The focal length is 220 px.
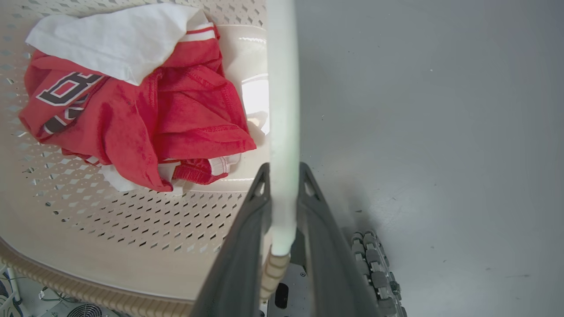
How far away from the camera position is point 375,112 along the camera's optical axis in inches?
15.35

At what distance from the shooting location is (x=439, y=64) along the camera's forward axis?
13.74 inches

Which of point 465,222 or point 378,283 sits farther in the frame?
point 465,222

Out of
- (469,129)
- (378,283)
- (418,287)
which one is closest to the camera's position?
(378,283)

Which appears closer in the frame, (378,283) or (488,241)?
(378,283)

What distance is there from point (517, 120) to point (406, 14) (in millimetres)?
255

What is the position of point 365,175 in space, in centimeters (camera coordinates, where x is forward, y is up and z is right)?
(41.7, -3.9, 16.5)

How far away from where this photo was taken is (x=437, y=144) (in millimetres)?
373

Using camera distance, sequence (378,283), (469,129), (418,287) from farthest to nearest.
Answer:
(418,287), (469,129), (378,283)

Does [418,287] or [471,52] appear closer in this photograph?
[471,52]

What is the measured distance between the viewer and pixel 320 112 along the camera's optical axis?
41.5 centimetres

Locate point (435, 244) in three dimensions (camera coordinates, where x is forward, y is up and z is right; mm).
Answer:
(407, -173, 301)

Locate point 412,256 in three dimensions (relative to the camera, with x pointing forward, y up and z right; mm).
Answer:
(423, -202, 266)

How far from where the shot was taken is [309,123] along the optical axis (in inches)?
16.68

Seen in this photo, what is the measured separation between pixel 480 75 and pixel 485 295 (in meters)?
0.424

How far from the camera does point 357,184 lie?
424mm

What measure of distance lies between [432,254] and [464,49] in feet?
1.228

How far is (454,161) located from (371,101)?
0.591 feet

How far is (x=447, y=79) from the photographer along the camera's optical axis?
1.150 ft

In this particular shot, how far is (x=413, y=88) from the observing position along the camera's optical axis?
36.6cm

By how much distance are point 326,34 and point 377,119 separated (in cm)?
17.8

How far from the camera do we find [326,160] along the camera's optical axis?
43.1 centimetres

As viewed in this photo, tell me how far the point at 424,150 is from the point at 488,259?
9.86 inches
